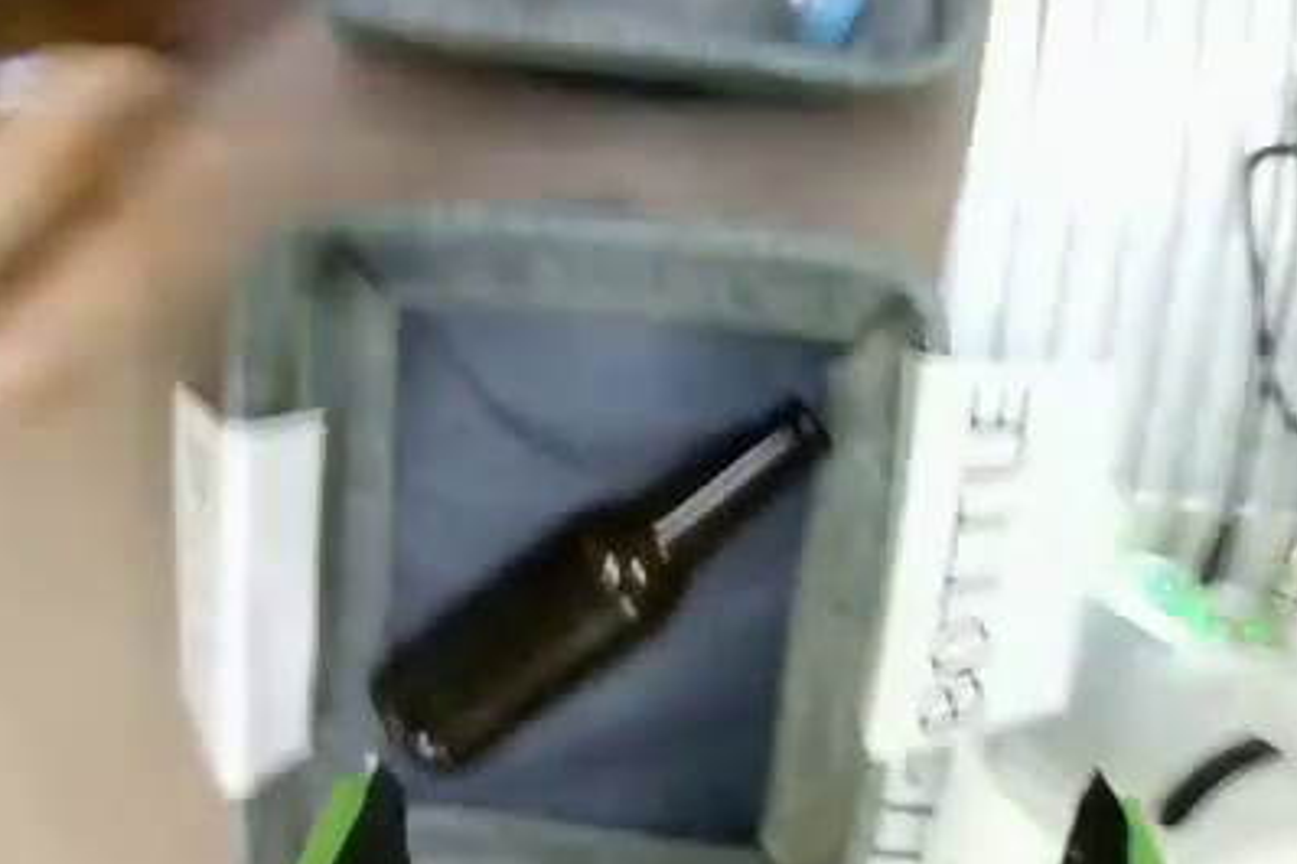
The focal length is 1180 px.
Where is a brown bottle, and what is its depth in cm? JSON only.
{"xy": [597, 585], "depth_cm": 41.9}
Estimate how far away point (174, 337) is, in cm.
44.4
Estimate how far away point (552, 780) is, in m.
0.480
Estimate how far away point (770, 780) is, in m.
0.477
